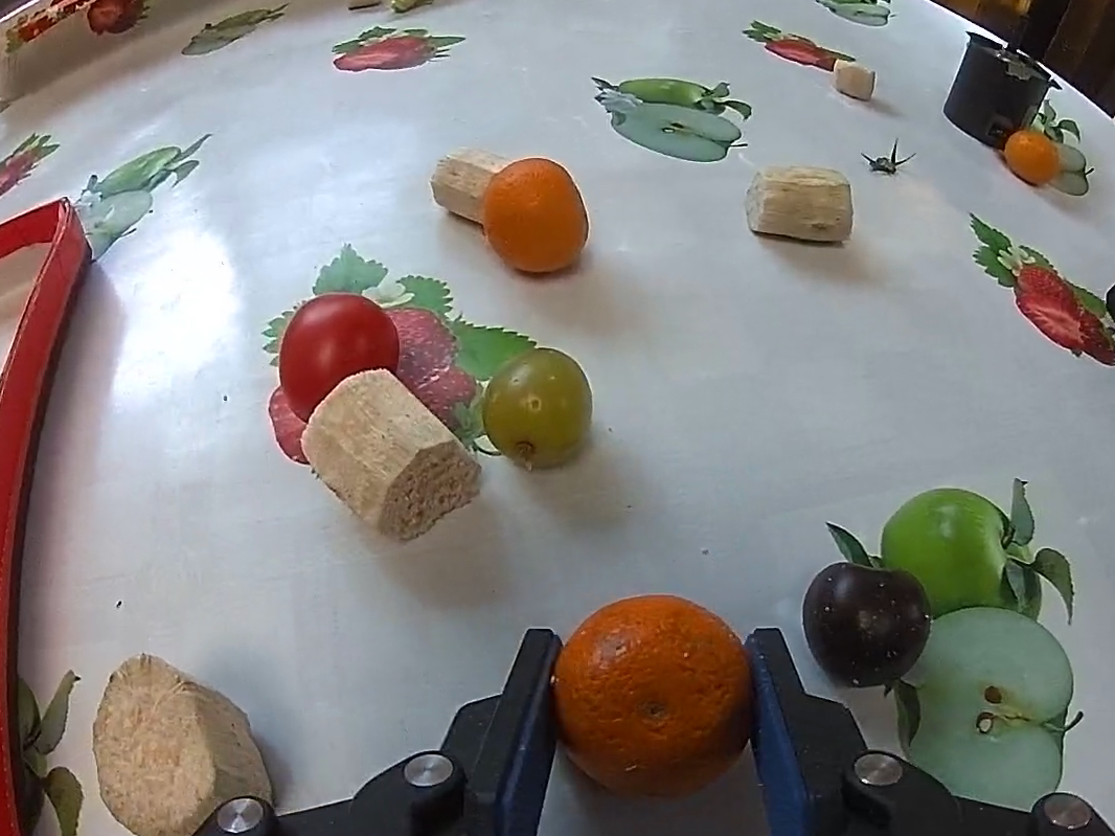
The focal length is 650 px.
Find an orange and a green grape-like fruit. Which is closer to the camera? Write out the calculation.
Orange: at (647, 705), depth ~ 9.7 cm
Green grape-like fruit: at (537, 406), depth ~ 14.0 cm
Depths: 9.7 < 14.0
Closer to the camera: orange
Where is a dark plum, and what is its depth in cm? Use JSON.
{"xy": [865, 624], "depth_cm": 12.2}
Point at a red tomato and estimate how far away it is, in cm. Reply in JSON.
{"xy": [336, 340], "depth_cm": 13.7}
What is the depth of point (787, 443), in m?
0.170
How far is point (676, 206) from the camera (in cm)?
22.2
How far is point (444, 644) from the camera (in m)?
0.128
